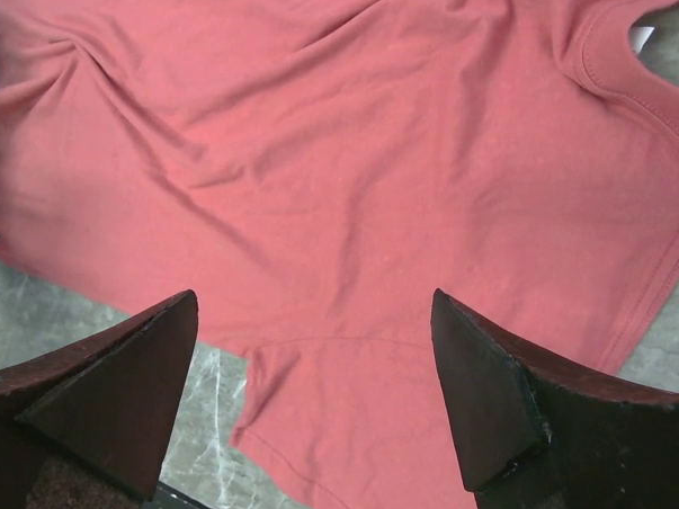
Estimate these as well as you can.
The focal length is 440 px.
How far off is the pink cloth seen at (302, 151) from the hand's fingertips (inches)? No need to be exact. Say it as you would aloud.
Eight inches.

